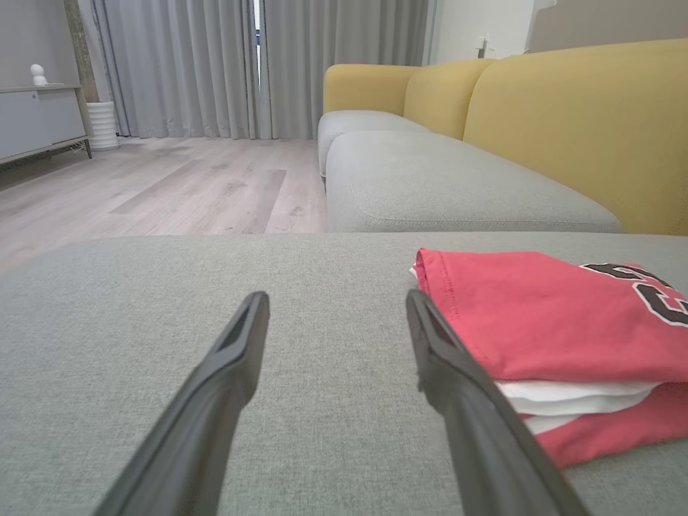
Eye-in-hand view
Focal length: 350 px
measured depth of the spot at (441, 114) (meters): 1.84
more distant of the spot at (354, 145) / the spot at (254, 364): spot at (354, 145)
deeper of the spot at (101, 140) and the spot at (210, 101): spot at (210, 101)
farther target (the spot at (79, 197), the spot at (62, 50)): spot at (62, 50)
